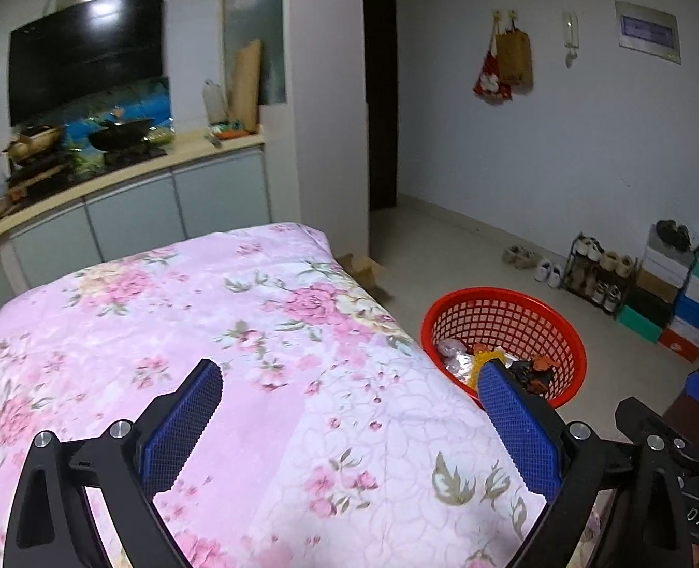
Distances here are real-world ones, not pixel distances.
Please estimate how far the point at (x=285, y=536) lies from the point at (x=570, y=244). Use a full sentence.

The segment joining the point at (x=285, y=536) and the point at (x=570, y=244) has a length of 2052 millimeters.

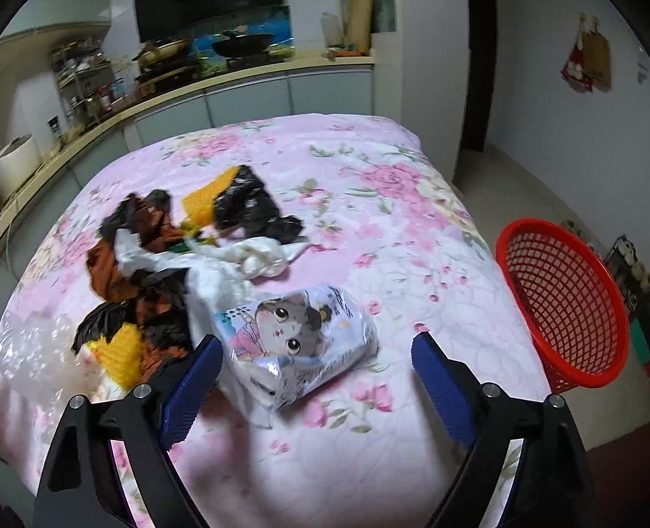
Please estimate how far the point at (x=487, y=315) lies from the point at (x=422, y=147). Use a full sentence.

The segment joining the point at (x=487, y=315) and the point at (x=422, y=147) has a length of 1048 millimeters.

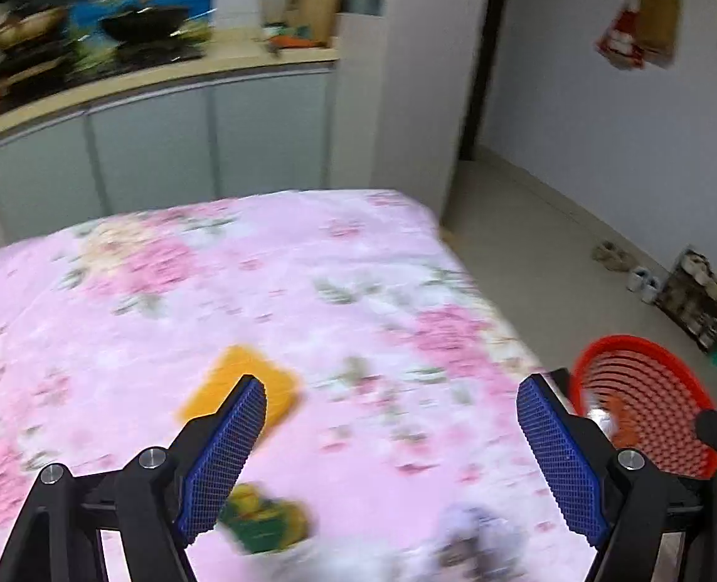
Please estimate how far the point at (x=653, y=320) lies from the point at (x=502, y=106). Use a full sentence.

The segment joining the point at (x=653, y=320) and the point at (x=502, y=106) has a length of 1571 millimeters.

